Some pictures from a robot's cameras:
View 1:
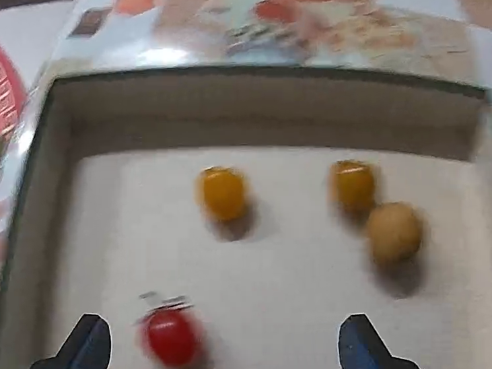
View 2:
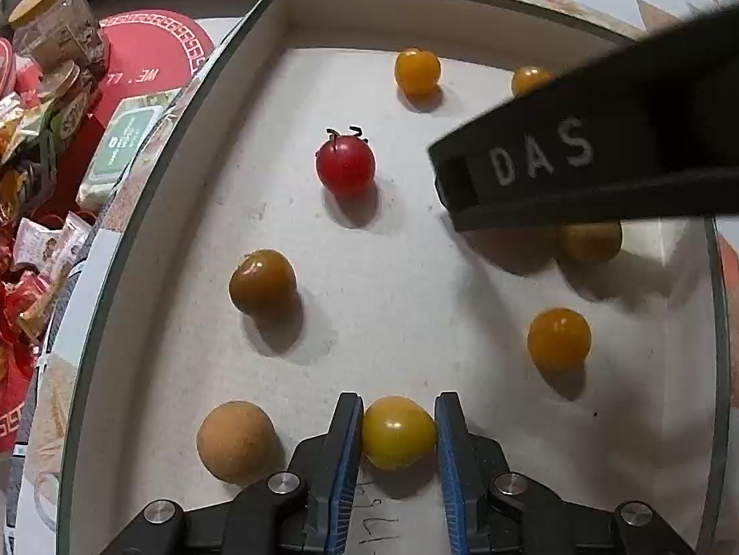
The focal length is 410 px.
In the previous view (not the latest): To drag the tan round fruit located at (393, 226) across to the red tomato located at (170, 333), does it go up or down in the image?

down

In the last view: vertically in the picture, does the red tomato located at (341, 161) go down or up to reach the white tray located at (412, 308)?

down

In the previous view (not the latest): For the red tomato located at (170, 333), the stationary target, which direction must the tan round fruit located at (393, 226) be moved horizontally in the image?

left

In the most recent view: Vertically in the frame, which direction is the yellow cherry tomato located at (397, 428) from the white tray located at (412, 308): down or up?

down

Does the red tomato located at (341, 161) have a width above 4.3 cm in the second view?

no

